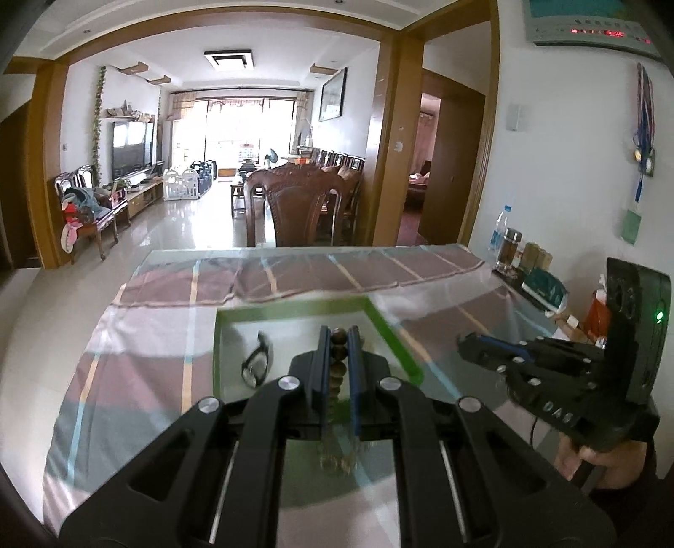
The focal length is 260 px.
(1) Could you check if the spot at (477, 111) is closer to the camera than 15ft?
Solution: yep
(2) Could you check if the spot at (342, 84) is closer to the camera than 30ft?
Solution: yep
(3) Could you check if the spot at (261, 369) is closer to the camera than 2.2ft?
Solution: yep
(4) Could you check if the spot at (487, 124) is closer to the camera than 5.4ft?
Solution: yep
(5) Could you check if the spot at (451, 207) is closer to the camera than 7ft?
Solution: nope
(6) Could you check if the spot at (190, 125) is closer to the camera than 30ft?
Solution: yep
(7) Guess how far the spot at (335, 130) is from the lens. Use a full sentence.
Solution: By my estimate, the spot at (335, 130) is 12.2ft from the camera.
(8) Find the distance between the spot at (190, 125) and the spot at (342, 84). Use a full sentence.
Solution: The spot at (190, 125) and the spot at (342, 84) sit about 11.7ft from each other.
